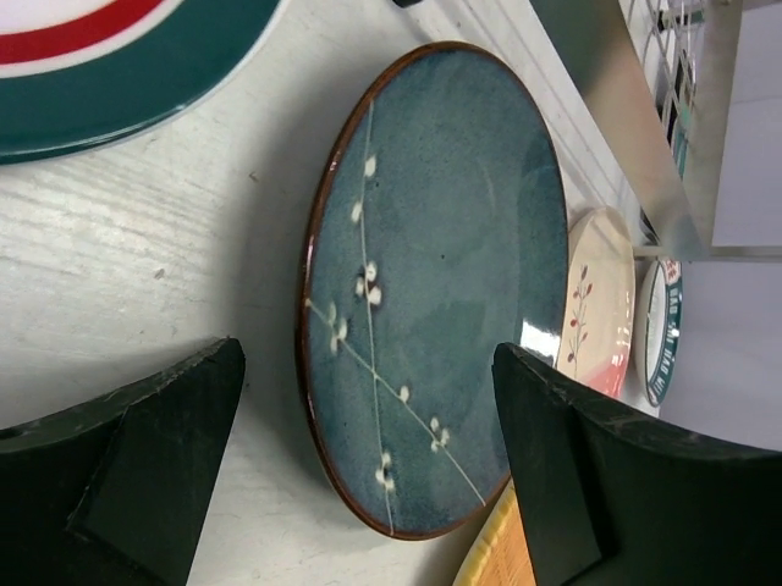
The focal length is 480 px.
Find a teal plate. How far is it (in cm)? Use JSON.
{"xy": [435, 261], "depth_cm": 22.1}
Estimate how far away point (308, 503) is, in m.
0.185
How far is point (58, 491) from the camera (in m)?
0.067
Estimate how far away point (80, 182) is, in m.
0.117
